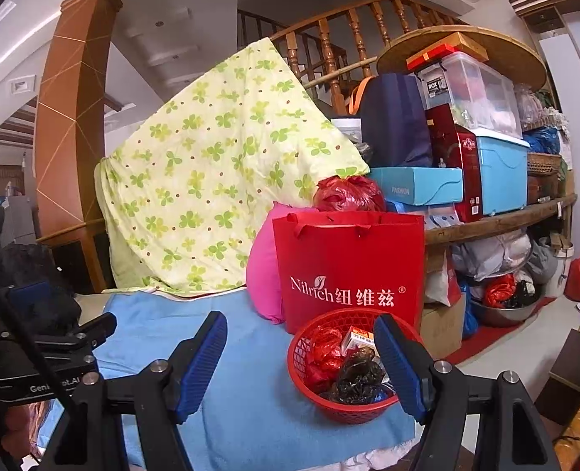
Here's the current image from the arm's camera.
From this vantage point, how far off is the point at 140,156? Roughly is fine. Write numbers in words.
One hundred twenty-eight centimetres
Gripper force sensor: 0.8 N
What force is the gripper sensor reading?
The gripper force sensor reads 0.8 N.
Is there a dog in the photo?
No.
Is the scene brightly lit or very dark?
Brightly lit.
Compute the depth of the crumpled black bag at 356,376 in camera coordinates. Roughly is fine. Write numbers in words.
Thirty-five centimetres
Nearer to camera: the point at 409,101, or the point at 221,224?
The point at 409,101
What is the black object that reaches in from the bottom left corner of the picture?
A robotic gripper.
